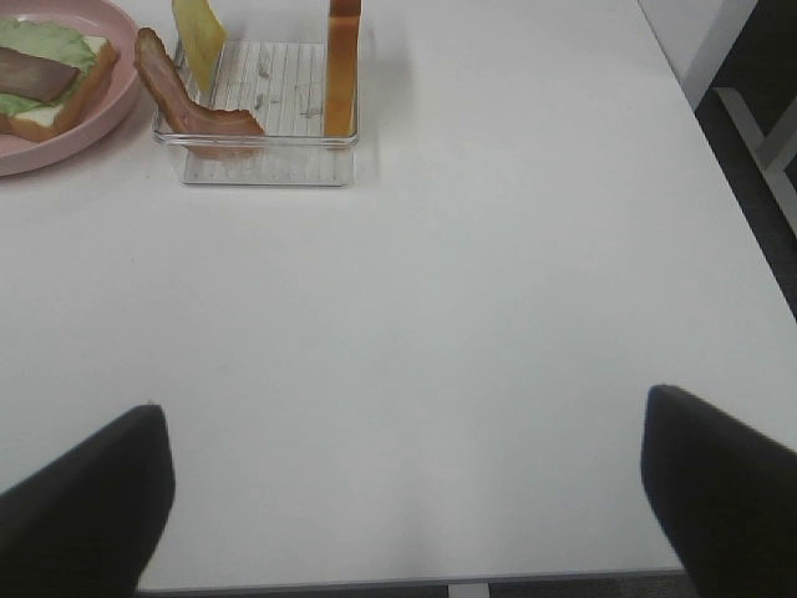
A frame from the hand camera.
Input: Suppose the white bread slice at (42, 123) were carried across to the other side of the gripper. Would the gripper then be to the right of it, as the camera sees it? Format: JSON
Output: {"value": "no"}
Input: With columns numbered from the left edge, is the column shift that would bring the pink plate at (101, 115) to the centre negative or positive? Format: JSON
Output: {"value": "positive"}
